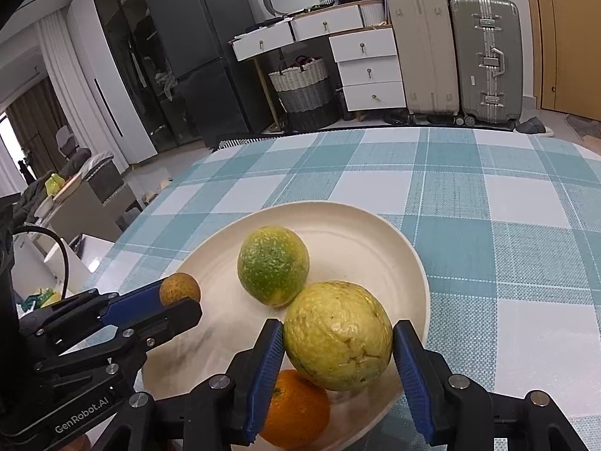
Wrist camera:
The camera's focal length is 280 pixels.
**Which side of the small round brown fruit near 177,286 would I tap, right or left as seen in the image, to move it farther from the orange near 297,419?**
right

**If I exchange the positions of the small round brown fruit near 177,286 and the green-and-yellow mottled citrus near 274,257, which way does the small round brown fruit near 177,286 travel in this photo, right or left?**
right

